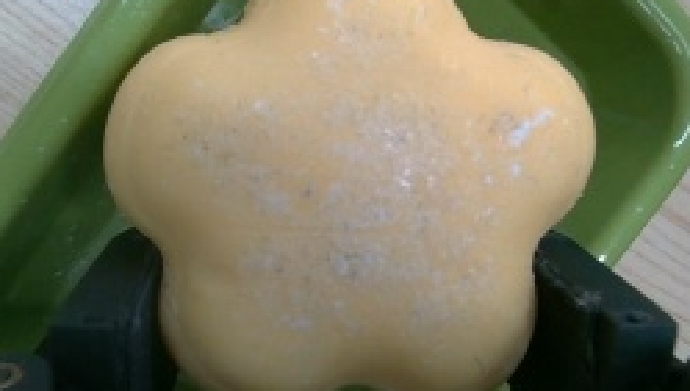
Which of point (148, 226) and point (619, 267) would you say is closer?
point (148, 226)

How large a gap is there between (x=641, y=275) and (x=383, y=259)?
0.362ft

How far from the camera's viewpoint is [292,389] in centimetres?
7.5

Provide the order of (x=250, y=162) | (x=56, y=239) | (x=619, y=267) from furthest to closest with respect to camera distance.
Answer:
(x=619, y=267) > (x=56, y=239) > (x=250, y=162)

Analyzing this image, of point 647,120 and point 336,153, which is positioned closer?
point 336,153

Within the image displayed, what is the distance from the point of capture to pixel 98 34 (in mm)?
78

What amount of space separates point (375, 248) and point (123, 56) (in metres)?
0.040

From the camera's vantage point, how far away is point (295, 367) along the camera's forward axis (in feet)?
0.244

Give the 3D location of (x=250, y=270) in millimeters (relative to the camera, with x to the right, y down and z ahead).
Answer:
(-12, 9, 72)

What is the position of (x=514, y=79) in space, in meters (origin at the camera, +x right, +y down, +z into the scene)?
(0.020, -0.014, 0.077)

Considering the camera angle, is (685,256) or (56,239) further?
(685,256)

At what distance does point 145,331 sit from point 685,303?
5.71 inches

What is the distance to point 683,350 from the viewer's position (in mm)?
164

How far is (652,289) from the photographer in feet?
0.520

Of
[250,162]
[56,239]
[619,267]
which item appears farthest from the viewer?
[619,267]

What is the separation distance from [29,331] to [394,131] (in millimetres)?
68

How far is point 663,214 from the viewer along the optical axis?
157 millimetres

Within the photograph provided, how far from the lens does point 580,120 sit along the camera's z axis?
0.080m

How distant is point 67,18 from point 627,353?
10.7 cm

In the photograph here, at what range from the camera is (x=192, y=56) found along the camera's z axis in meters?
0.070

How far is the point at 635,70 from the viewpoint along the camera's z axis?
11.5 centimetres

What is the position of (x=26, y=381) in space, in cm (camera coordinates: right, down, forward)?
(-3.6, 2.1, 6.4)
